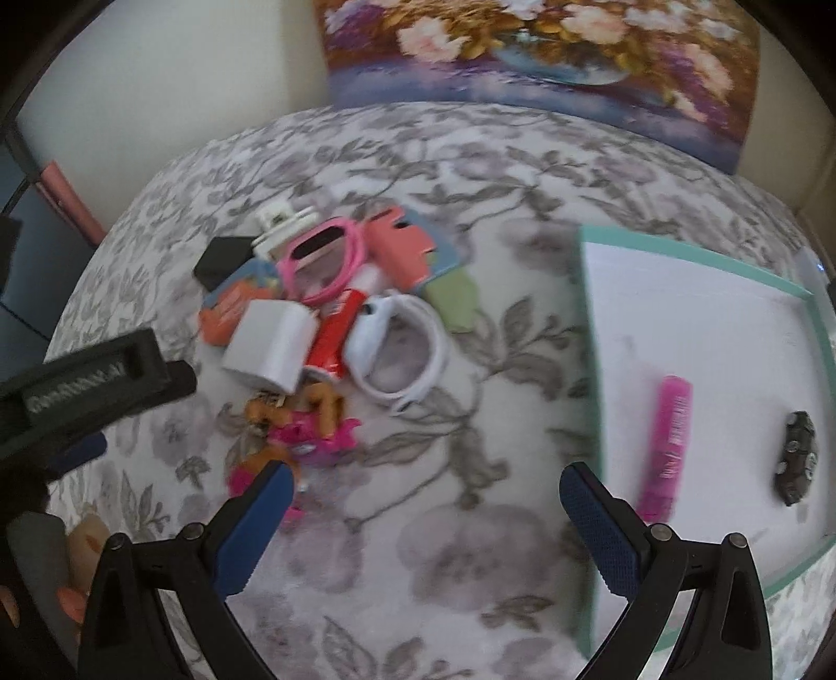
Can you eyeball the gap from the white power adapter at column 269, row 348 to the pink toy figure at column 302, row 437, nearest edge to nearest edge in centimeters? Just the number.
0.9
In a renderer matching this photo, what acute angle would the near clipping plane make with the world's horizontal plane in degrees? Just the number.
29
